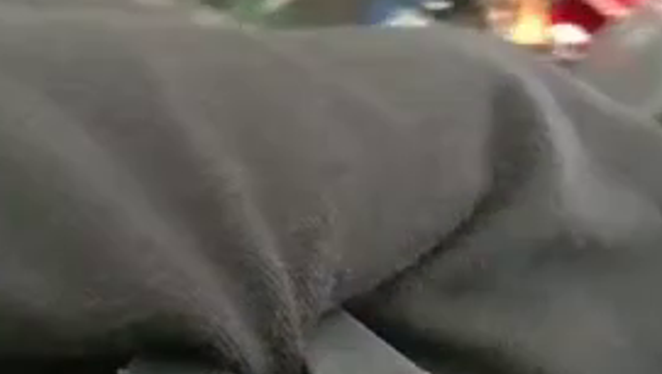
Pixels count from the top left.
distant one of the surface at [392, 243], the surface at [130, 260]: surface at [392, 243]
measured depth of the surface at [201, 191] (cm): 9
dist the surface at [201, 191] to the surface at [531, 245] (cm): 5
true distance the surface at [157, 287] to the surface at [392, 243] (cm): 3
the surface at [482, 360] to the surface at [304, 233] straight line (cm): 3
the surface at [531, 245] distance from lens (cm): 12
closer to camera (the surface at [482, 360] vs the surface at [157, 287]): surface at [157, 287]
